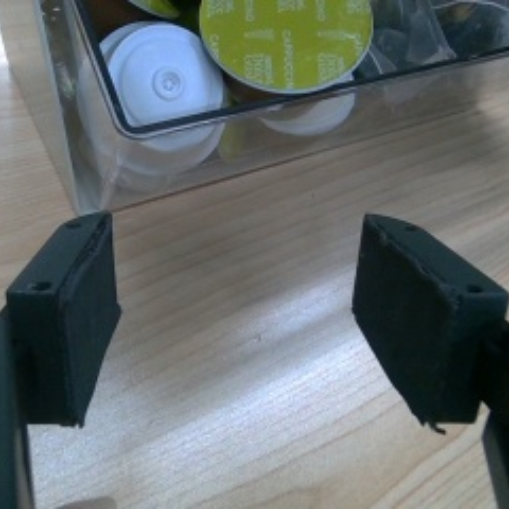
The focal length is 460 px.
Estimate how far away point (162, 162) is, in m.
0.165
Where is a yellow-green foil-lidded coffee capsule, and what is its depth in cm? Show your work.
Position in the image: (287, 45)
Edge pixels: (206, 46), (367, 46)
Size in pixels = 367 - 206 = 161 px
Physical size ≈ 4.9 cm
Distance from the camera = focal length × physical size / size in pixels = 460 × 4.9 / 161 = 14.0 cm
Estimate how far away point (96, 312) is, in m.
0.088
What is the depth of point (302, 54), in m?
0.137
